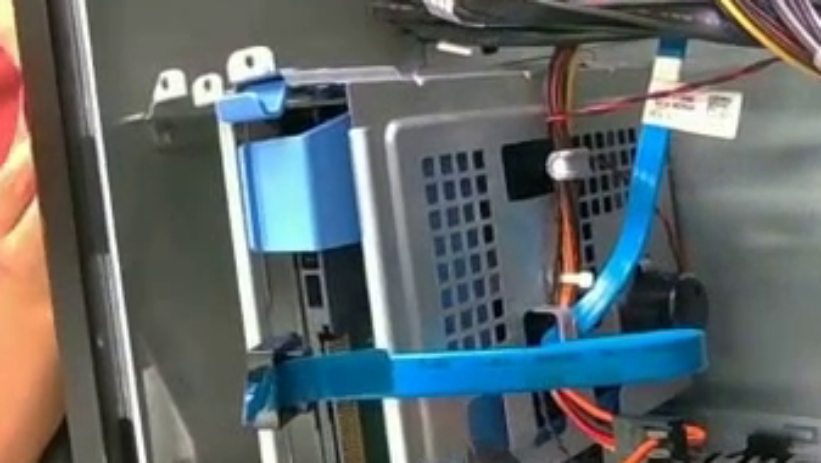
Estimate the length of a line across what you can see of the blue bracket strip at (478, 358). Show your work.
True size ≈ 8.6 cm
Endpoints: (247, 387), (700, 332)
Apparent size = sqrt((700 - 247)^2 + (387 - 332)^2) = 456 px
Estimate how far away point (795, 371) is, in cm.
30.9
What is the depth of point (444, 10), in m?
0.285
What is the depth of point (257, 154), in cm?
22.8
